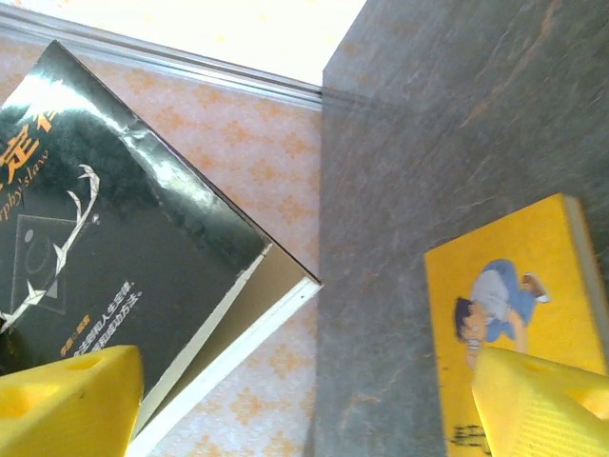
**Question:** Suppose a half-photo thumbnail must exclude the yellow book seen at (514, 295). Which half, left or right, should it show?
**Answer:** Left.

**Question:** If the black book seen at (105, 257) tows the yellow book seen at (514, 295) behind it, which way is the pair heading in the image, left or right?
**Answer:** Left.

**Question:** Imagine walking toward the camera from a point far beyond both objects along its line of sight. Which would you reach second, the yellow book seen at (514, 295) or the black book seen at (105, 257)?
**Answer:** The black book.

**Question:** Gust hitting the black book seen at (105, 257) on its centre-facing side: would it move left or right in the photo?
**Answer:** Left.

